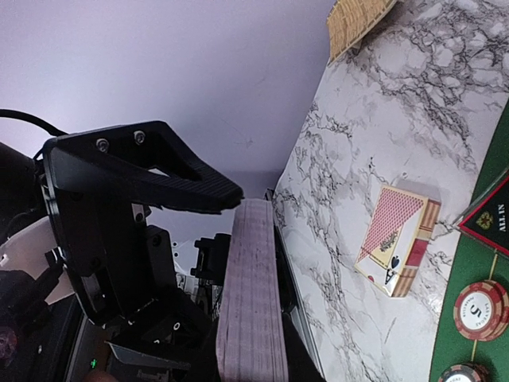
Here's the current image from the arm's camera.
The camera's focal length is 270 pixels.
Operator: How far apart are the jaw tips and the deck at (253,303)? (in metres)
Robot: 0.035 metres
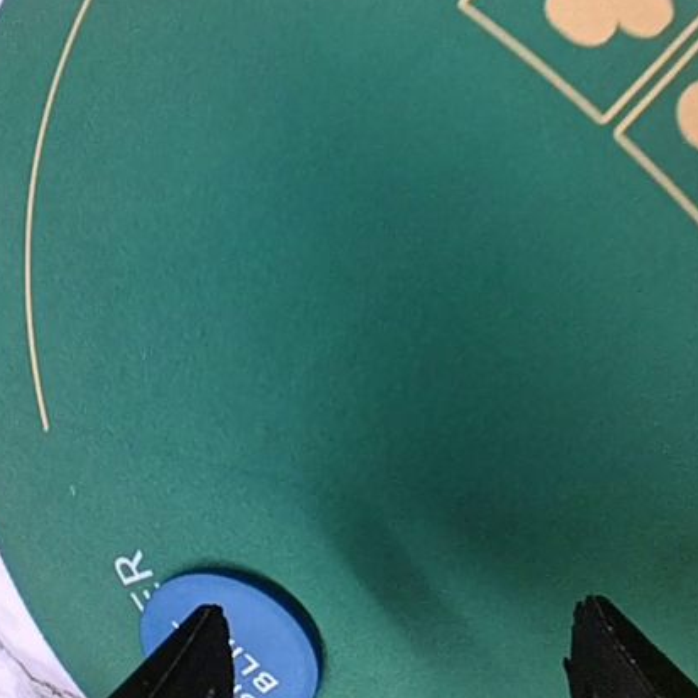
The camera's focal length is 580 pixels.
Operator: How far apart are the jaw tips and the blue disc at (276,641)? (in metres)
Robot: 0.049 metres
